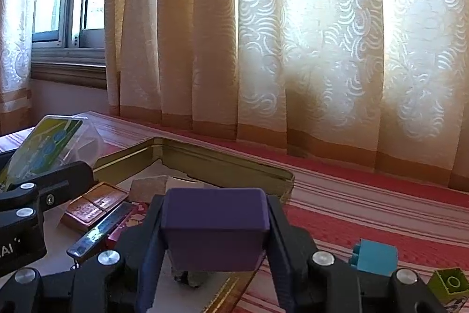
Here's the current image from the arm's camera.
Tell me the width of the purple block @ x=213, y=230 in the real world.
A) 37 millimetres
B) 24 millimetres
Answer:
A
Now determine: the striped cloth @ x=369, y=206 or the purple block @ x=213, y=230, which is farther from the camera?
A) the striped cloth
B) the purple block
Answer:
A
